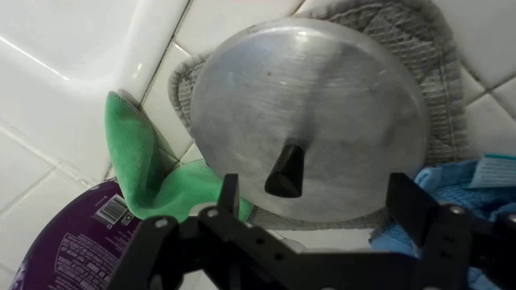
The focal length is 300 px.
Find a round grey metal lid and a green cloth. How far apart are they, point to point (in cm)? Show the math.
Round grey metal lid: at (303, 87), depth ≈ 16.3 cm
Green cloth: at (160, 194), depth ≈ 26.4 cm
Gap across the image ≈ 13.6 cm
Depth gap = 26.4 − 16.3 = 10.1 cm
Distance = √(gap across the image² + depth gap²) = √(13.6² + 10.1²) = 16.9 cm
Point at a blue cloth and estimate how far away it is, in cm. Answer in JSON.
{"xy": [443, 180], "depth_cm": 18.5}
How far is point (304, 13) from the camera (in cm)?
16.6
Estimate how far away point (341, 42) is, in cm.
14.6
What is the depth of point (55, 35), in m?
0.24
